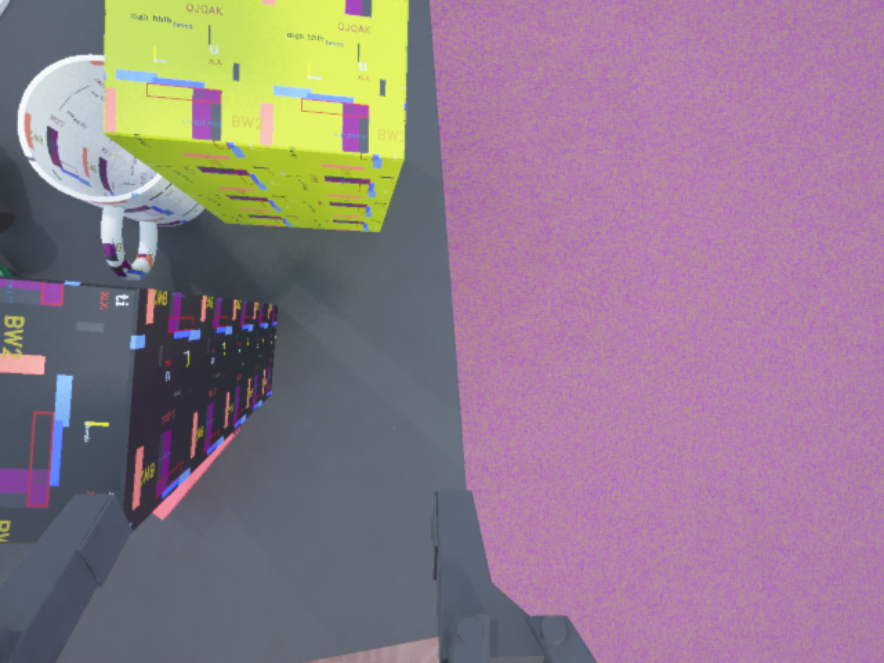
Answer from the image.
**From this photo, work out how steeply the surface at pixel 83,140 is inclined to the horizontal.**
88 deg.

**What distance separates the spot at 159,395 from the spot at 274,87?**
12 cm.

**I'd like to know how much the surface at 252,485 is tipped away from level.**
0 deg.

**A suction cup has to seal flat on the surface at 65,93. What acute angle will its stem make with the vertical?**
89 deg.

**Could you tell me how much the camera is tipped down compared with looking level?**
80 deg.

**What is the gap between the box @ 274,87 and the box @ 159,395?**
6 cm.

